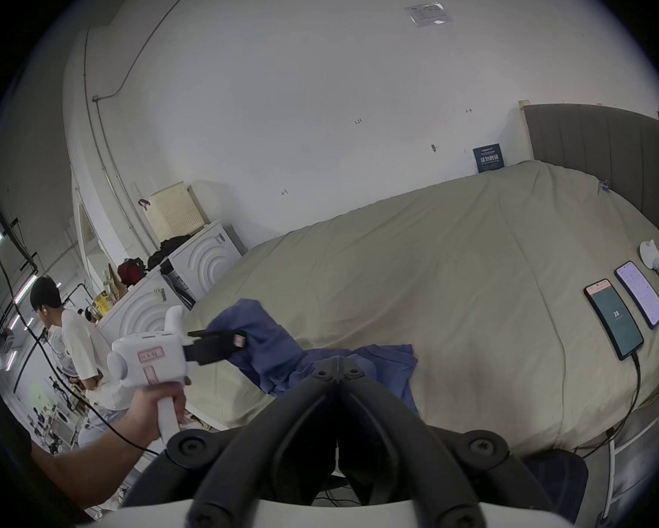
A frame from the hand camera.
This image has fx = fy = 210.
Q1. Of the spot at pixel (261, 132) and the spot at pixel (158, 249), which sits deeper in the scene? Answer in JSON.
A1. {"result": "spot at pixel (158, 249)"}

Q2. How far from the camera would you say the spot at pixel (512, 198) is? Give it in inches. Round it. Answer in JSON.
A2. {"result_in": 20}

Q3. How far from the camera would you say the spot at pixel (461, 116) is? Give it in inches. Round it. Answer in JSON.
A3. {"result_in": 32}

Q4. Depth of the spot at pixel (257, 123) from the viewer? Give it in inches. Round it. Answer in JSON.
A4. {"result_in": 45}

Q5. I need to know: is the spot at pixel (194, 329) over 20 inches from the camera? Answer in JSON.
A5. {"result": true}

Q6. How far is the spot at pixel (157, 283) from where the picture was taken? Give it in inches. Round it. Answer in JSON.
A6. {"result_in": 39}

